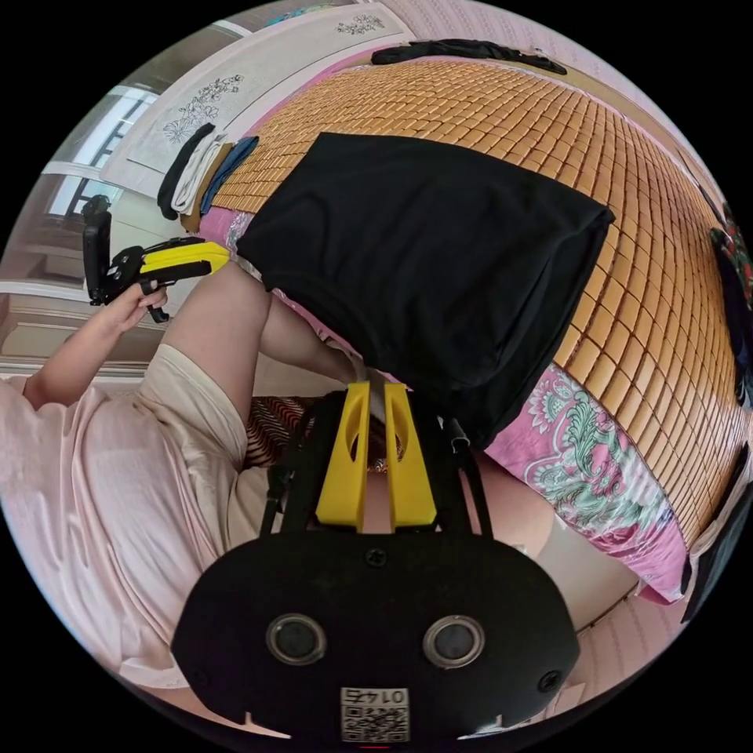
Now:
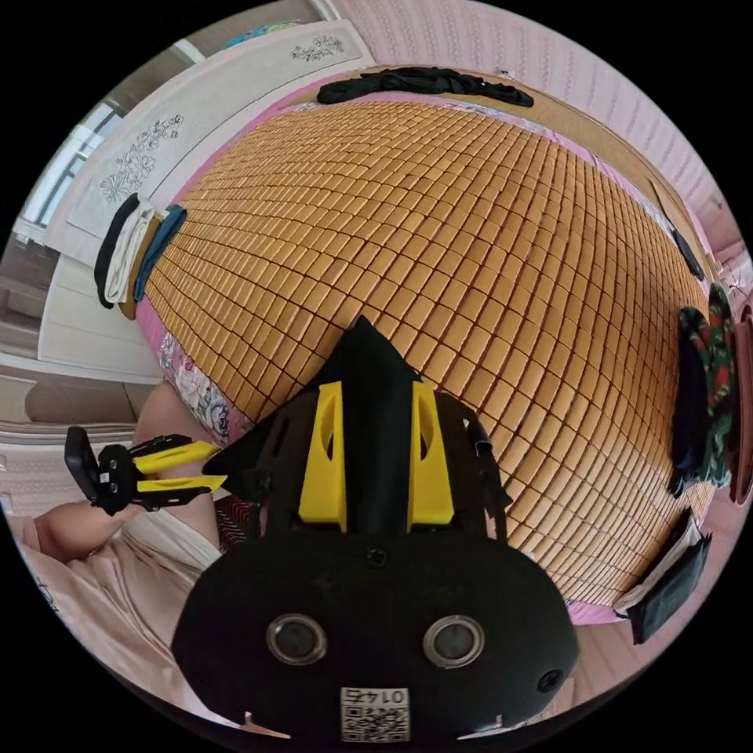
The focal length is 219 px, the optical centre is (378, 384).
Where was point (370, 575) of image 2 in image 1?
on the gripper
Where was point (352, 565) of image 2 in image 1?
on the gripper
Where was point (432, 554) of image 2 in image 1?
on the gripper
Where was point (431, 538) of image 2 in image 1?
on the gripper
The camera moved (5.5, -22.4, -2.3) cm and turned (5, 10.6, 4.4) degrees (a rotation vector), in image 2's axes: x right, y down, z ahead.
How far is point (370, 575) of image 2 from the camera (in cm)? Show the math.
Match in image 1: it moves with the camera, so can't triangulate
Estimated depth ≈ 4.0 cm
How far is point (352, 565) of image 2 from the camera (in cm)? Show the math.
Match in image 1: it moves with the camera, so can't triangulate
Estimated depth ≈ 4.2 cm
